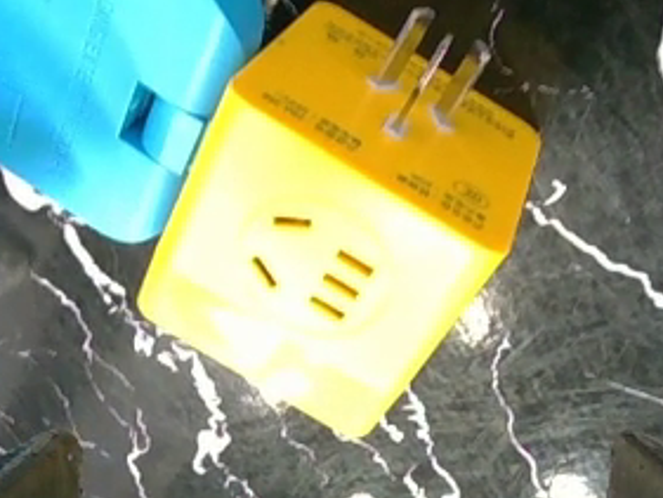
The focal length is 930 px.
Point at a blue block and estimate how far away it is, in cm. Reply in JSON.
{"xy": [109, 24], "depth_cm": 17.9}
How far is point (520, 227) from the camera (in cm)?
22.8
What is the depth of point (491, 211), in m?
0.175
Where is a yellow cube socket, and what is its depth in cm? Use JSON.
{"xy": [355, 185], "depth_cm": 16.7}
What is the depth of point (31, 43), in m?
0.187
